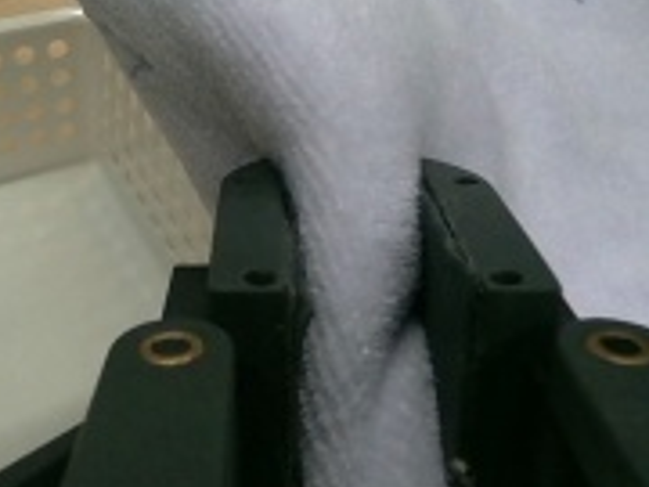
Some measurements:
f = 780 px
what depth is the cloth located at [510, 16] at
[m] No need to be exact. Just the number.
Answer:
0.16
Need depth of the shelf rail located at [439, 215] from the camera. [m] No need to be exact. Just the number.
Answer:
Can't see any shelf rail
